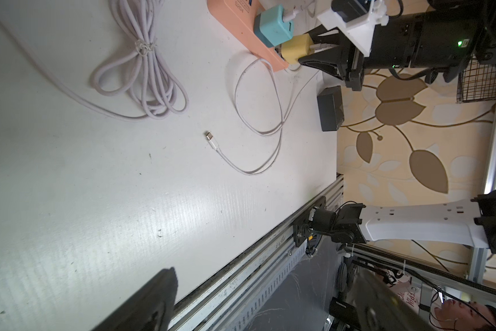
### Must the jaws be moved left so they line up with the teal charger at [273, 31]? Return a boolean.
False

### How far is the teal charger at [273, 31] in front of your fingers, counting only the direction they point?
About 264 millimetres, forward only.

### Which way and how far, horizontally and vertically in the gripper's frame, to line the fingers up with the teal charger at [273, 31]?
Shift 11 millimetres to the right and 131 millimetres up.

